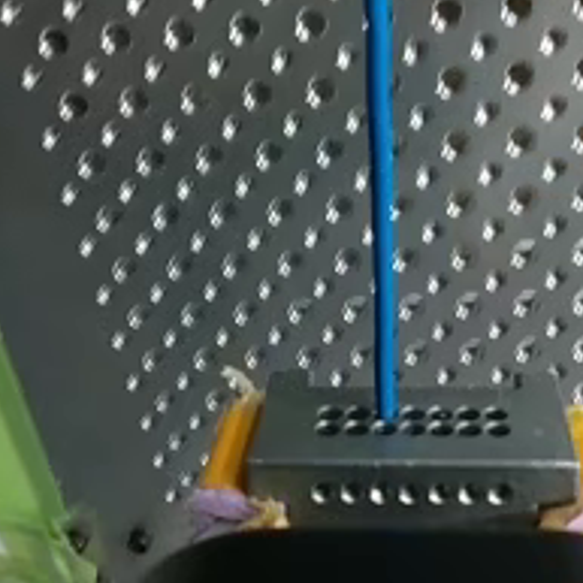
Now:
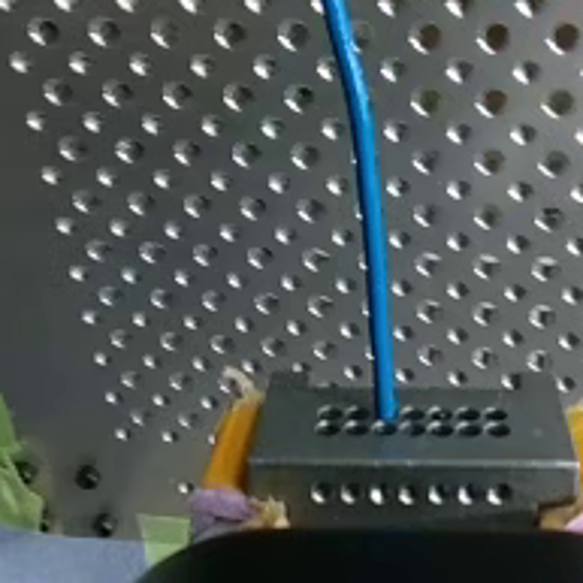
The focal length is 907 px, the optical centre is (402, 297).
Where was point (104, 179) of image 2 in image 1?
[141, 247]
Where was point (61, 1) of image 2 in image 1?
[91, 79]
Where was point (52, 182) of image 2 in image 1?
[90, 254]
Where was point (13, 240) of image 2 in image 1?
[54, 312]
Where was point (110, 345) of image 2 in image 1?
[155, 411]
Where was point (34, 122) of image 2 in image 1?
[70, 197]
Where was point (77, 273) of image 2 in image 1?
[118, 339]
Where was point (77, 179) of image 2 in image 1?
[114, 249]
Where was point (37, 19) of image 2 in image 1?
[68, 98]
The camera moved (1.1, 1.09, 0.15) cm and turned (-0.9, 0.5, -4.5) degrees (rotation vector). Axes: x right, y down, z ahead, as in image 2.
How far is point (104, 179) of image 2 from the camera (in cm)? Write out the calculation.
Same point in image 1: (141, 247)
Lens distortion: small
With the camera's turn undone = (141, 247) rotated by (0.9, -0.5, 4.5) degrees = (137, 212)
Shift in x = 137 - 104 = 33 px
Pixels from centre = 137 - 402 = -265 px
Depth = (focal length * move right - pixels from centre * move ahead) / shift = (907 * 1.1 - (-265) * 0.15) / 33 = (997.7 - (-39.75)) / 33 = 1037.45 / 33 = 31.4 cm
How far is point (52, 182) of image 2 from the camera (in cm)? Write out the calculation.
Same point in image 1: (90, 254)
Lens distortion: small
With the camera's turn undone = (90, 254) rotated by (0.9, -0.5, 4.5) degrees = (86, 215)
Shift in x = 86 - 52 = 34 px
Pixels from centre = 86 - 402 = -316 px
Depth = (focal length * move right - pixels from centre * move ahead) / shift = (907 * 1.1 - (-316) * 0.15) / 34 = (997.7 - (-47.4)) / 34 = 1045.1 / 34 = 30.7 cm
